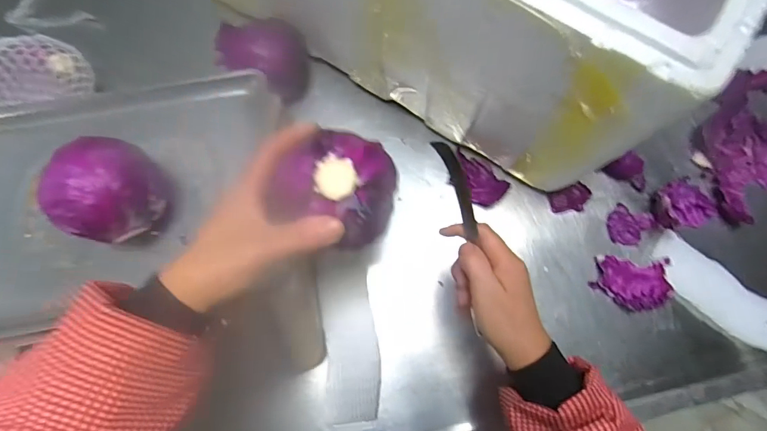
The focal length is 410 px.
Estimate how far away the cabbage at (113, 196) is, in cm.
39.0
